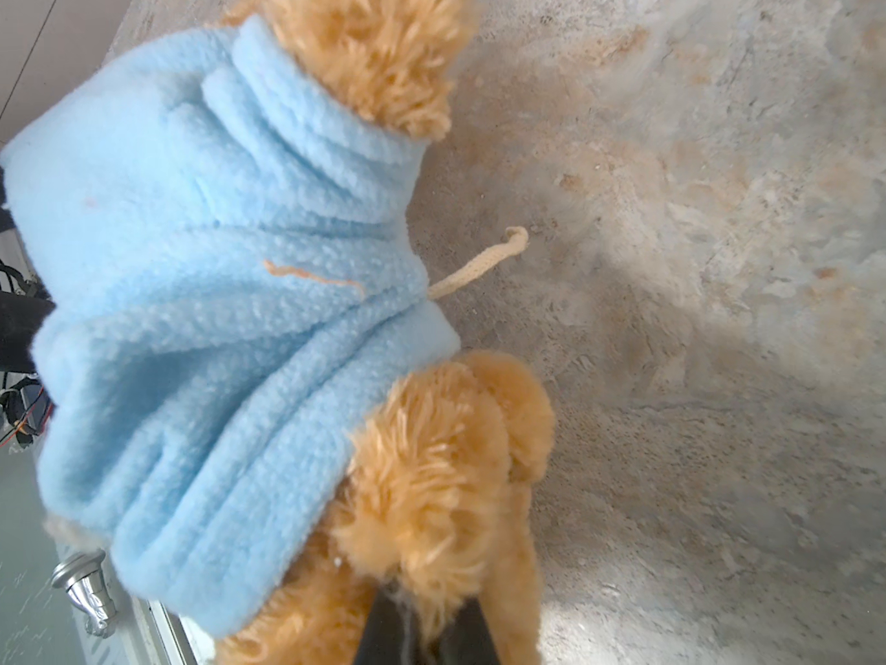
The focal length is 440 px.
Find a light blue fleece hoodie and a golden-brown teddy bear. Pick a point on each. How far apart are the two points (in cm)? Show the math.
Light blue fleece hoodie: at (198, 167), depth ≈ 8.4 cm
Golden-brown teddy bear: at (370, 11), depth ≈ 7.5 cm
Offset across the image ≈ 4.1 cm
Depth offset = 8.4 − 7.5 = 0.9 cm
Total distance = √(offset across the image² + depth offset²) = √(4.1² + 0.9²) = 4.2 cm
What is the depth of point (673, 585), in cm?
14.7
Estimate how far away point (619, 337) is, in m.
0.171
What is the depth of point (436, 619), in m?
0.069
